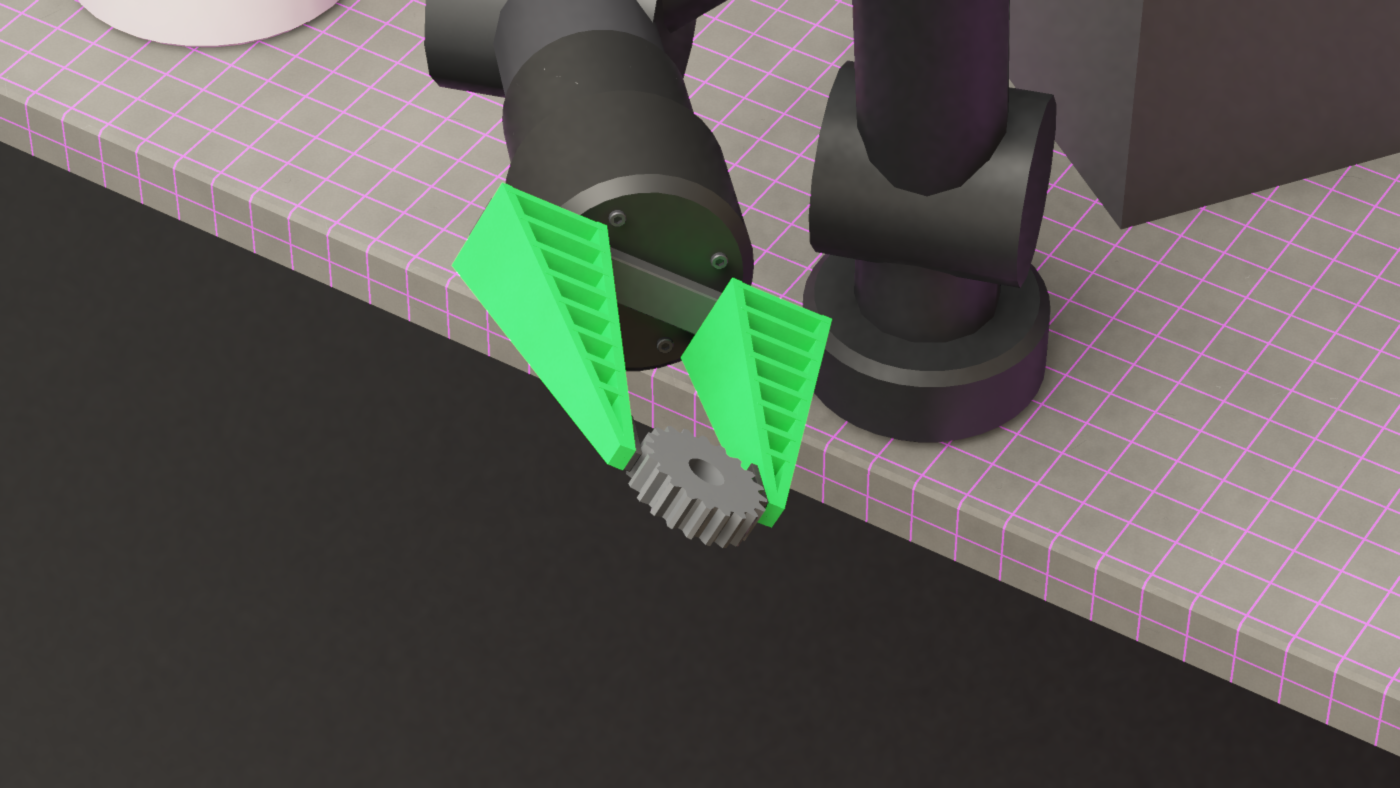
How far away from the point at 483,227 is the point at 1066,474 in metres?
0.366

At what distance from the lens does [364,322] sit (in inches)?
108.66

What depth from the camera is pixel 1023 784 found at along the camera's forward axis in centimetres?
245.5

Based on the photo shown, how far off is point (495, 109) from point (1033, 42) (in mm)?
212

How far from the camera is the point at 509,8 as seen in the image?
1.257m

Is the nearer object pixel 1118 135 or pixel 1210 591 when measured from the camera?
pixel 1210 591

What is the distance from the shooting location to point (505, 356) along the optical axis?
1.506 m

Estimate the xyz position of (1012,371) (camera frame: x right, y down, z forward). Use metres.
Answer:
(0.111, -0.008, 1.423)

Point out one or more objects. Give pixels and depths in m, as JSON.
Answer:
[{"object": "gear", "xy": [697, 487], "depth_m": 1.055}]

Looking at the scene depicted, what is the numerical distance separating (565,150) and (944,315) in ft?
0.951

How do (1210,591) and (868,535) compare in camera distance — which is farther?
(868,535)

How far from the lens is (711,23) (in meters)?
1.614

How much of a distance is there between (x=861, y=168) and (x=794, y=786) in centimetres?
112.4

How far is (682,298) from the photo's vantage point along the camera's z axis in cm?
115.0

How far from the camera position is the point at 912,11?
1.290 metres

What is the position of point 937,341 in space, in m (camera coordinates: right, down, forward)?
(0.085, -0.019, 1.424)

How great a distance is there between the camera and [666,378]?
1463 mm

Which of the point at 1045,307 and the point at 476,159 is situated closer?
the point at 1045,307
